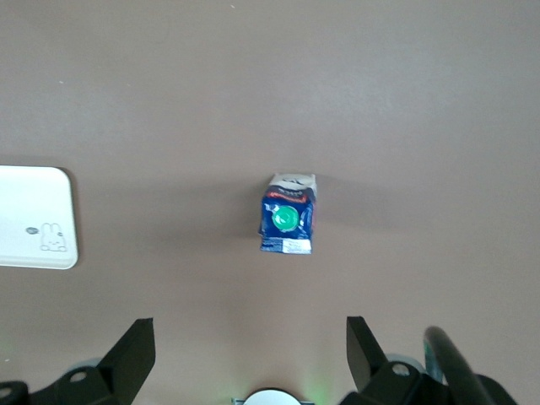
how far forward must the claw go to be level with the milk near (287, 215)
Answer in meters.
About 0.265 meters
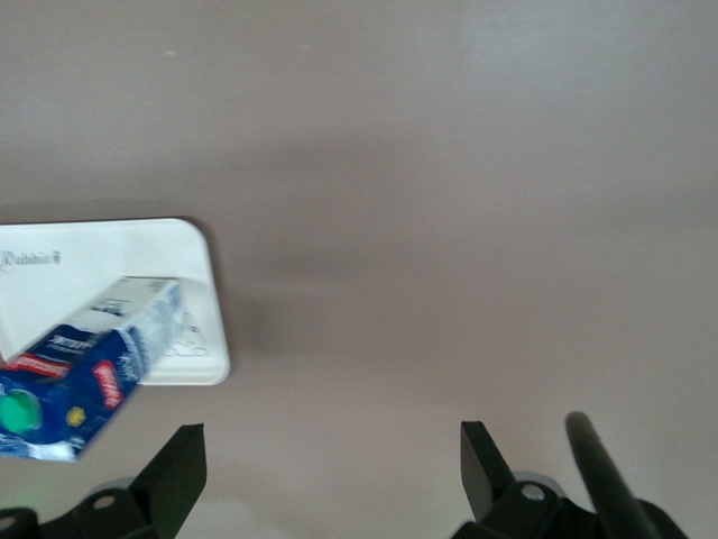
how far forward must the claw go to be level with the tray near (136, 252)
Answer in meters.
About 0.349 meters
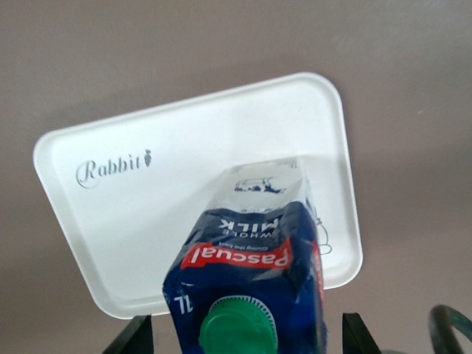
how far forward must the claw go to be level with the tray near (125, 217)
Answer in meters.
About 0.180 meters
